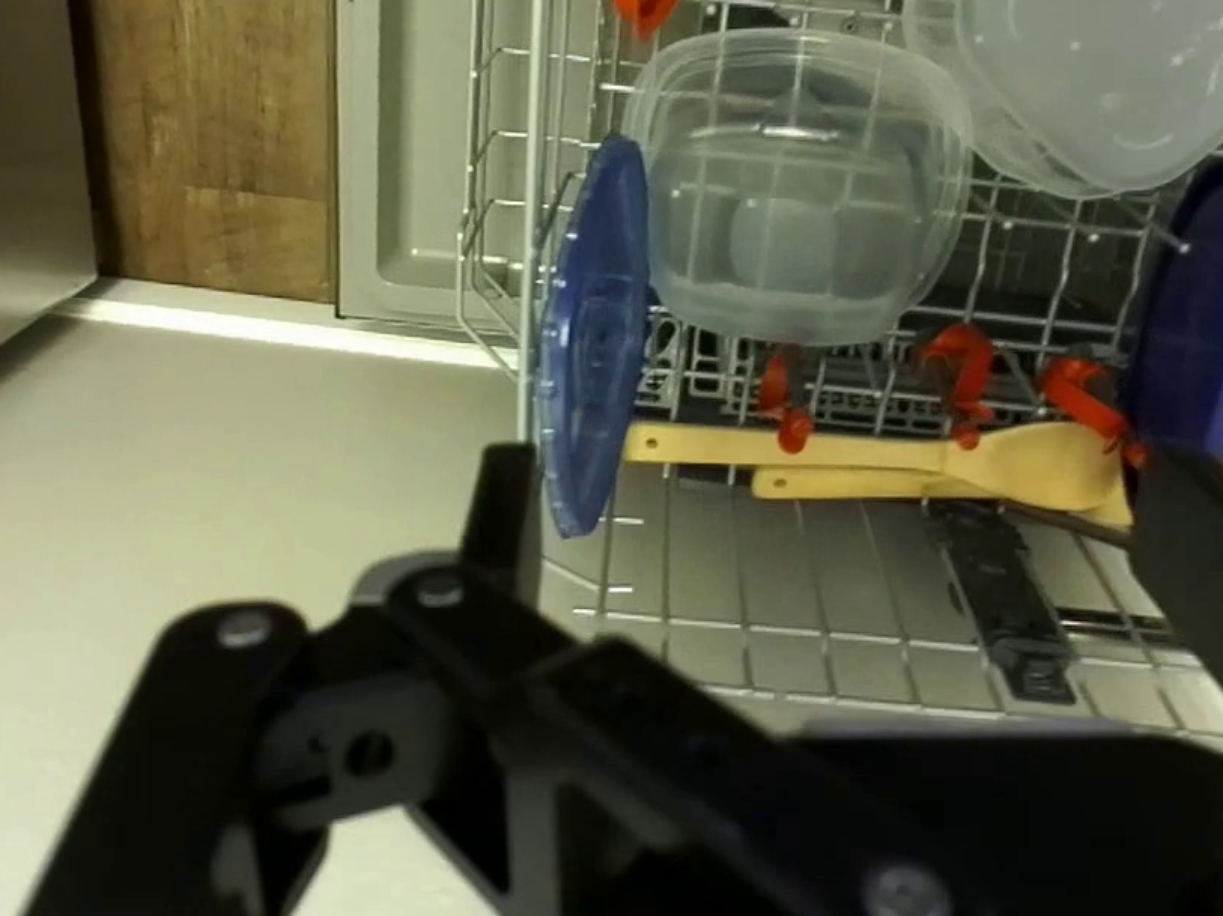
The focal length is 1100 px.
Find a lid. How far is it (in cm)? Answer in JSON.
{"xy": [588, 336], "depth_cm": 48.6}
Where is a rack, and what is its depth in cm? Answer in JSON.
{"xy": [795, 599], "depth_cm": 58.8}
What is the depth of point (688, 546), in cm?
62.3
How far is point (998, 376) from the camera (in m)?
0.642
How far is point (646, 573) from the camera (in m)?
0.594
